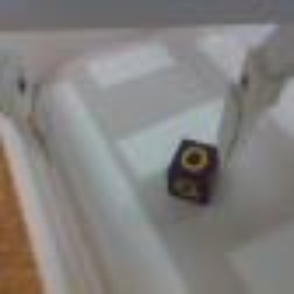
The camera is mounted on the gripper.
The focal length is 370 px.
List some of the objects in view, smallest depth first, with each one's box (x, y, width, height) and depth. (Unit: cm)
1. purple cube: [168, 140, 52, 63]; 28.7 cm
2. white plastic tray: [42, 28, 252, 266]; 37.7 cm

